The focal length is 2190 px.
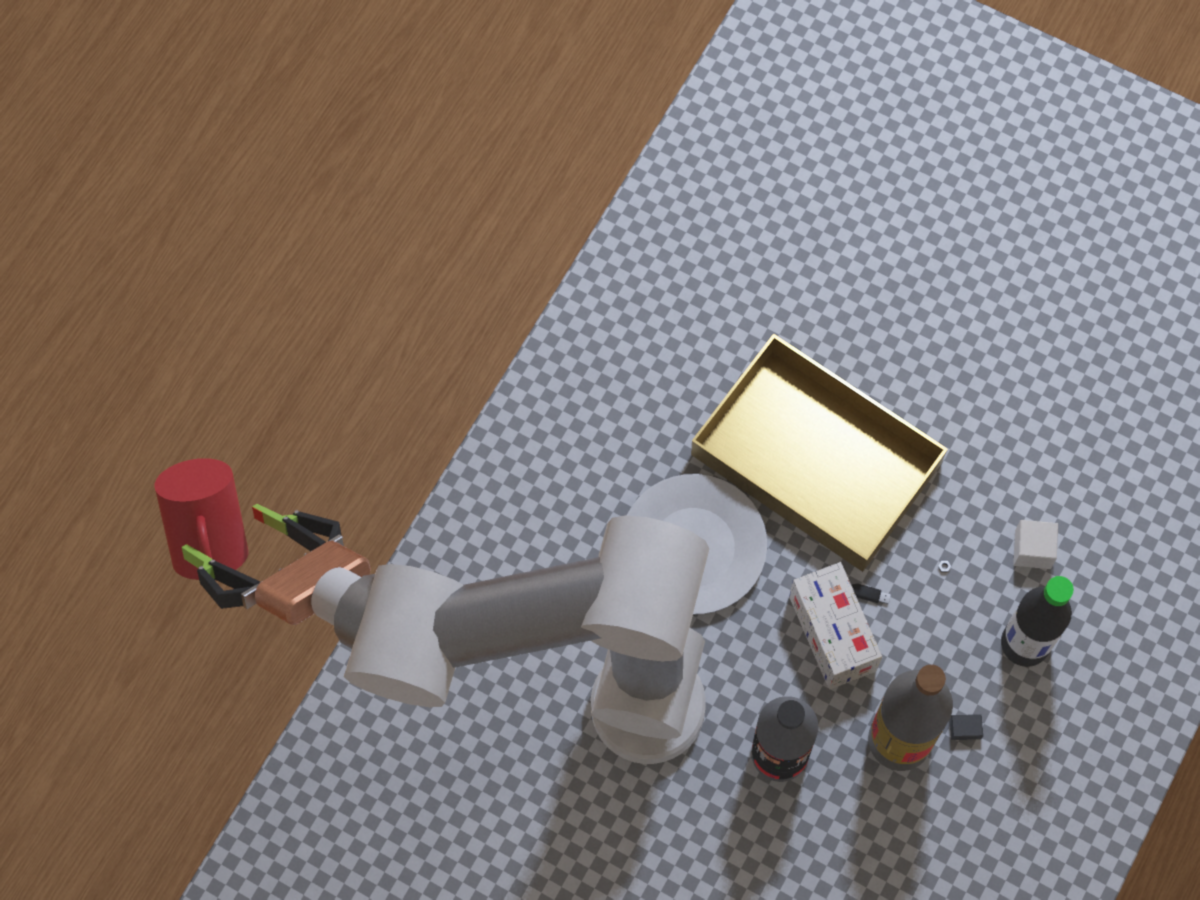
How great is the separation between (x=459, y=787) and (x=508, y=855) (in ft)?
0.327

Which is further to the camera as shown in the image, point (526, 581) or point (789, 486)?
point (789, 486)

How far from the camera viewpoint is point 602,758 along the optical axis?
2599 mm

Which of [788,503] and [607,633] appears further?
[788,503]

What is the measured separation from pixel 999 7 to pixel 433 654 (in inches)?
85.50

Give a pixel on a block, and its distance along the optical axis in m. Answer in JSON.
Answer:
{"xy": [966, 727], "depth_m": 2.585}

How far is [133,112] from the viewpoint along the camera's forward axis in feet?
12.529

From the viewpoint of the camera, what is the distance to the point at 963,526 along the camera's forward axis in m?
2.689

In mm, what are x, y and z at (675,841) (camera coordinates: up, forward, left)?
(-459, 2564, -88)

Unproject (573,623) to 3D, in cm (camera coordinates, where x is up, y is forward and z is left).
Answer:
(-16.8, 211.7, 2.6)

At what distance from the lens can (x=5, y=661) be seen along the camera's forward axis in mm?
3487

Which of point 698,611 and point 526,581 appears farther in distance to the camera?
point 698,611

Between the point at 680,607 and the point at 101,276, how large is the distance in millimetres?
1907

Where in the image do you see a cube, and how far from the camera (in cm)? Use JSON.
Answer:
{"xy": [1035, 544], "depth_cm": 263.2}

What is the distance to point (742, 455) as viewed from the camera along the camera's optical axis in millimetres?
2722

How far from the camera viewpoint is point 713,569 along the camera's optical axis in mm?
2672

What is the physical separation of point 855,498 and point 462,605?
731 millimetres

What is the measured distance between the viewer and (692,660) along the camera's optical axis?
2.451 m

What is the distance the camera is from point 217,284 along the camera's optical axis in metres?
3.704
